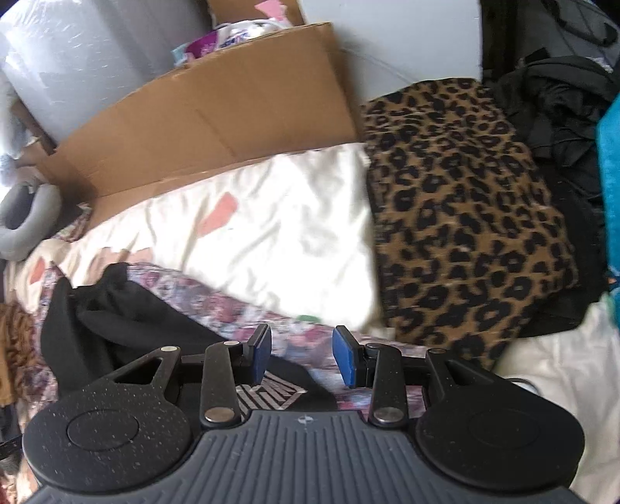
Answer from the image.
Can you tell me whether the spot at pixel (69, 270) or the spot at pixel (542, 179) is closer to the camera? The spot at pixel (542, 179) is in front.
Estimate the real-world distance between the spot at pixel (429, 154) and the spot at pixel (345, 167). They're about 14.7 centimeters apart.
How far does the camera sit from the spot at pixel (287, 202)? Around 38.0 centimeters.
